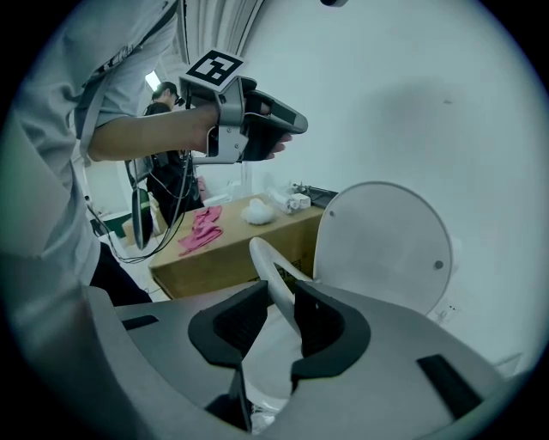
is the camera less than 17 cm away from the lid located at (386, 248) Nope.
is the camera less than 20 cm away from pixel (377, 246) Nope.
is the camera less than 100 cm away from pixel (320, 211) Yep.
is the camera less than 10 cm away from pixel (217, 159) Nope.
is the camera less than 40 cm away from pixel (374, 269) Yep.
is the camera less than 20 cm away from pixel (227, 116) Yep.
